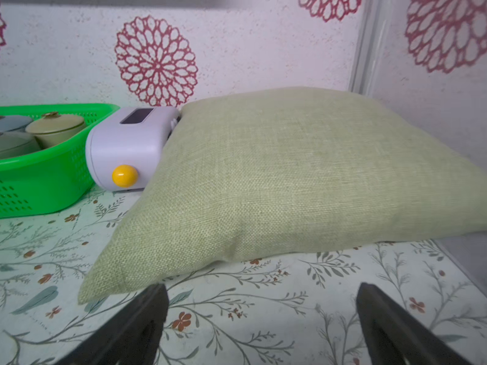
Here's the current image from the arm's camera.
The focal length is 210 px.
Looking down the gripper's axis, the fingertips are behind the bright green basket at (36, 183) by seven inches.
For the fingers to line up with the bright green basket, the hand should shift twelve inches to the left.
